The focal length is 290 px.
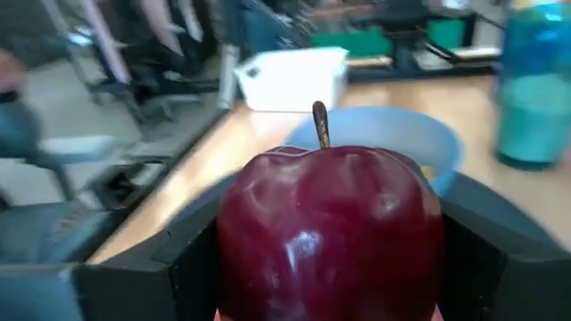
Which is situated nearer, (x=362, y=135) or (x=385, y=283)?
(x=385, y=283)

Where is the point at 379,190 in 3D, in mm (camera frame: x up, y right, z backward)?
(-7, 22, -67)

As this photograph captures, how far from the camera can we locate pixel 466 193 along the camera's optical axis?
0.983 ft

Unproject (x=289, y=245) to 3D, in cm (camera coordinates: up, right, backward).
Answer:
(-1.9, 0.1, -6.2)

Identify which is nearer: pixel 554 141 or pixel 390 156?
pixel 390 156

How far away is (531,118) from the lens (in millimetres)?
291

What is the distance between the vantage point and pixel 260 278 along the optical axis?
0.065 m

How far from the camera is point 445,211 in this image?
8.1 cm

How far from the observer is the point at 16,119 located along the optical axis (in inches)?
21.72

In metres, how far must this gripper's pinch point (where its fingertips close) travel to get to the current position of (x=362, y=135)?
0.276

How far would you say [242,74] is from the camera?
0.569m

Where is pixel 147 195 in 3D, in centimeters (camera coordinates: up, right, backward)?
(-5.2, -19.2, -40.4)

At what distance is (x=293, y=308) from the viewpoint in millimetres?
63

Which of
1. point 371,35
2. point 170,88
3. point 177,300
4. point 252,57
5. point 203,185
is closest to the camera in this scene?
point 177,300

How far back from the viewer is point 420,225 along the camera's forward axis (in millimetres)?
67

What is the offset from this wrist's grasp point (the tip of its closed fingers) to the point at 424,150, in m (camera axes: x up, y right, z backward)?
(0.028, 0.146, -0.214)

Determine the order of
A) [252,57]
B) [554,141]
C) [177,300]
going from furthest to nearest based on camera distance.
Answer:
[252,57] > [554,141] > [177,300]

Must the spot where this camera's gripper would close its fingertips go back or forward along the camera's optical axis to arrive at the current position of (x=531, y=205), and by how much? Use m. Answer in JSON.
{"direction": "forward", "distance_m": 0.169}

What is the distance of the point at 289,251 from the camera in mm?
62

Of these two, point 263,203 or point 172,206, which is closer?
point 263,203

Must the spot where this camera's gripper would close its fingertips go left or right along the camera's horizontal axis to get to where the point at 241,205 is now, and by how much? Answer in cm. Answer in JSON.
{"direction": "left", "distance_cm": 2.1}

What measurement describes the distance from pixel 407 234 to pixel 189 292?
0.171 ft

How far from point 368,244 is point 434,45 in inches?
26.94

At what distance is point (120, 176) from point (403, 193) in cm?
38.2

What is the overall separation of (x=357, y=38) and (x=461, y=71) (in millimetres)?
1201

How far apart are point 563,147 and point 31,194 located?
106.8cm

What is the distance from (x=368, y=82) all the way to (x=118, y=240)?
21.34 inches
